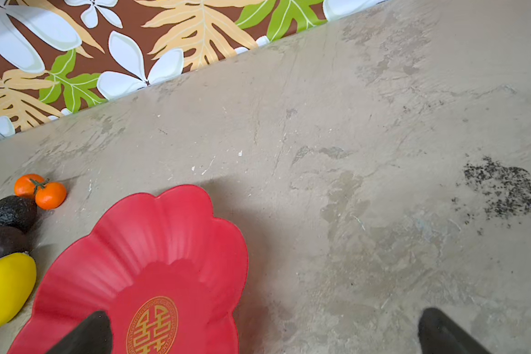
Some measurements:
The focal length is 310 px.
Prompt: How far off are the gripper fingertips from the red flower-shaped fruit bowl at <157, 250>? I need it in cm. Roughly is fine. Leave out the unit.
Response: 29

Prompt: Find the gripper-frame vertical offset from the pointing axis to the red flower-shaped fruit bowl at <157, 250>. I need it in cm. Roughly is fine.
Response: down 17

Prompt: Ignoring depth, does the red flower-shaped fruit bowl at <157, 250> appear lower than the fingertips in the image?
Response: no

